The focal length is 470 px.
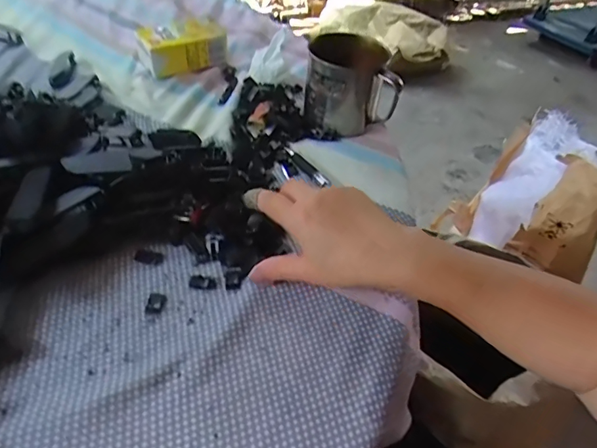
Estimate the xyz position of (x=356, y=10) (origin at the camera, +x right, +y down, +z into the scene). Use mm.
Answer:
(309, -1127, 2503)

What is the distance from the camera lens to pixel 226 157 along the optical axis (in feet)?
1.651

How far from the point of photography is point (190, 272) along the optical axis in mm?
405

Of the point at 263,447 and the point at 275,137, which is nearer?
the point at 263,447

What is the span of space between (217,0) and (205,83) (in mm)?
284

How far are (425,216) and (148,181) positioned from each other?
1521 millimetres

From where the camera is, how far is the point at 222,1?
0.816 meters

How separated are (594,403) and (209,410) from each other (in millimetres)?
291

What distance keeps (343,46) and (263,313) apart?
33.9cm

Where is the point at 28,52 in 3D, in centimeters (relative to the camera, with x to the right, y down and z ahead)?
(-37.4, -23.7, 65.6)

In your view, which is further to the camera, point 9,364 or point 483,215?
point 483,215

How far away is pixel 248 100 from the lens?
1.920ft

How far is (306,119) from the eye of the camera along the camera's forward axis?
1.918 feet

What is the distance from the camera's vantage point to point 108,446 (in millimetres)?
303

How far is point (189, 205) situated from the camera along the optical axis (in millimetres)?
428

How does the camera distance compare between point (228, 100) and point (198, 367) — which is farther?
point (228, 100)

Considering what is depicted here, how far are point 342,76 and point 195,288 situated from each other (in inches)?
11.18

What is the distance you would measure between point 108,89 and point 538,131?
990 millimetres

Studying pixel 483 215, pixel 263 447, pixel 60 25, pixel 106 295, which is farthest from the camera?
pixel 483 215

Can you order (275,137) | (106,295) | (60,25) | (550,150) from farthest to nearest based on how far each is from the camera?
(550,150) > (60,25) > (275,137) > (106,295)

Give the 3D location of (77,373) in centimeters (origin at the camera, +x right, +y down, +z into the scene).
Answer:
(-15.6, 10.5, 33.3)

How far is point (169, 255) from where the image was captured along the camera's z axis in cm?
41.8

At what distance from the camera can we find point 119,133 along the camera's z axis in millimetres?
481
